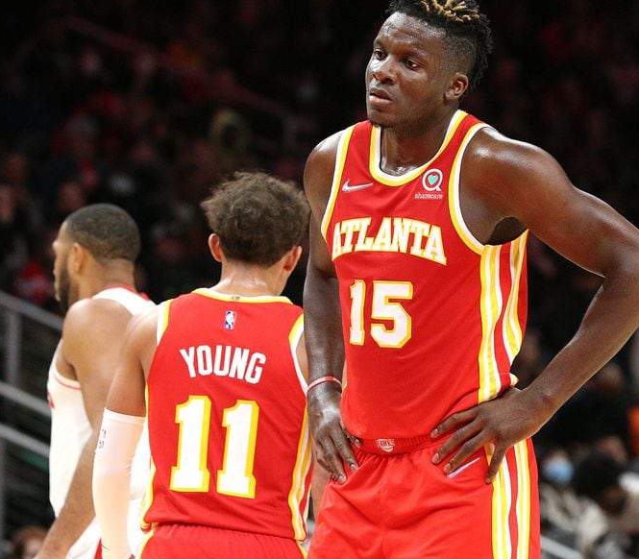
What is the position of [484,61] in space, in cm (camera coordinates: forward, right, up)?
(762, 45, 60)

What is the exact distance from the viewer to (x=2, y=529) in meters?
18.8

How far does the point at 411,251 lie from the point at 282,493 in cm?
155

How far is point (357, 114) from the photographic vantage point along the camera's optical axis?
30.2m

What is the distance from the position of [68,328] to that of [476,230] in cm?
306

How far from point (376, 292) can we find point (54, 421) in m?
3.23

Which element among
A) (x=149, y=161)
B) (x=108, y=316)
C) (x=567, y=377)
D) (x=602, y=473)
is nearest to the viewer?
(x=567, y=377)

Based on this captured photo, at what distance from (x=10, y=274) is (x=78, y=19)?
6.77 metres

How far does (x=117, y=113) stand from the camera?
26674mm

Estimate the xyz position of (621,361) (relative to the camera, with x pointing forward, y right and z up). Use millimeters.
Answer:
(26336, 2857, -778)

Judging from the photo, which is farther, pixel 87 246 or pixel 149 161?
pixel 149 161

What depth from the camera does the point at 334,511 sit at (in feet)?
23.7

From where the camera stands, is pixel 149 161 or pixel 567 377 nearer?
pixel 567 377

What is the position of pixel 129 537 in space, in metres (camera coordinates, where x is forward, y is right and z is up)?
(9.43, -0.64, -0.87)

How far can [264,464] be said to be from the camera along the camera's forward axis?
8.30 meters

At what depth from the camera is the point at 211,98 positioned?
29.4 m

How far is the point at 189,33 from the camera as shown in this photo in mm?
29827

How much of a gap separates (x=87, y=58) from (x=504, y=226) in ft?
67.0

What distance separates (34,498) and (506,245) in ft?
42.1

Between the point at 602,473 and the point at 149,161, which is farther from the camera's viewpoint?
the point at 149,161

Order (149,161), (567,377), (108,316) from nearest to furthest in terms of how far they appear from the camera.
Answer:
(567,377)
(108,316)
(149,161)

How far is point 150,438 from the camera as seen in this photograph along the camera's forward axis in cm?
840

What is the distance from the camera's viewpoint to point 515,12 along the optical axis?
33173mm
